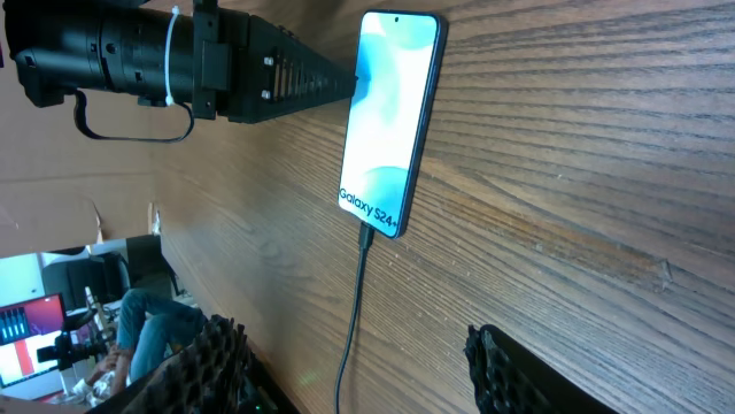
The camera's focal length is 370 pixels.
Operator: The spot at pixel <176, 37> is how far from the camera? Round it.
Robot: 23 cm
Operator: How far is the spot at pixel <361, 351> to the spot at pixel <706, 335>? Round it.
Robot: 26 cm
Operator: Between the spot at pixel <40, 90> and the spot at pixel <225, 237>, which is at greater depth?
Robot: The spot at pixel <225, 237>
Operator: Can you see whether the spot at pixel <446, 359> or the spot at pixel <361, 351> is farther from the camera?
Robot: The spot at pixel <361, 351>
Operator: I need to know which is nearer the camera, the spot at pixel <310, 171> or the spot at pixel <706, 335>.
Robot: The spot at pixel <706, 335>
